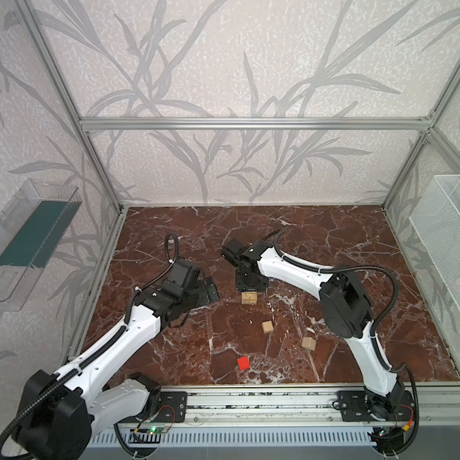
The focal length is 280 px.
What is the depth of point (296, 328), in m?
0.897
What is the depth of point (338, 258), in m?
1.072
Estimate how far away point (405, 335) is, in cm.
88.5
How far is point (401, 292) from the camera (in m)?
0.979
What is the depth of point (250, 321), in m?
0.911
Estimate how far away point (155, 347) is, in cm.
85.8
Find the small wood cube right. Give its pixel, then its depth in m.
(309, 342), 0.850 m
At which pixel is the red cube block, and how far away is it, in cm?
(243, 363), 81.9 cm
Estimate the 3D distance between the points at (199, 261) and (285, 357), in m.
0.446
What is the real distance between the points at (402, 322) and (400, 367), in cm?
26.6
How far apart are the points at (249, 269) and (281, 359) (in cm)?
33.1
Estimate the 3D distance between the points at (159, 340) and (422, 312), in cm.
85.6
